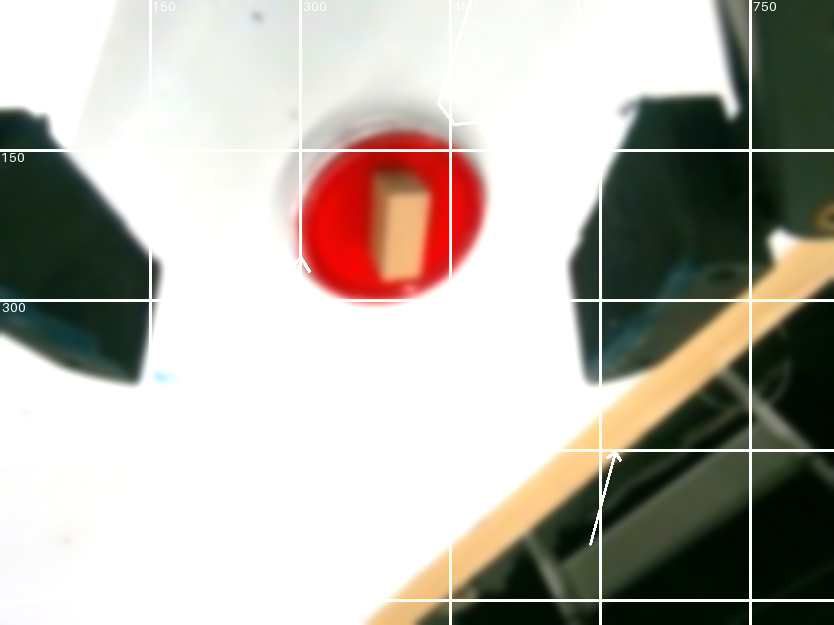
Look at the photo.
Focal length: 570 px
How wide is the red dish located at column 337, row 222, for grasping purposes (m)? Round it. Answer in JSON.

{"estimate_m": 0.08}

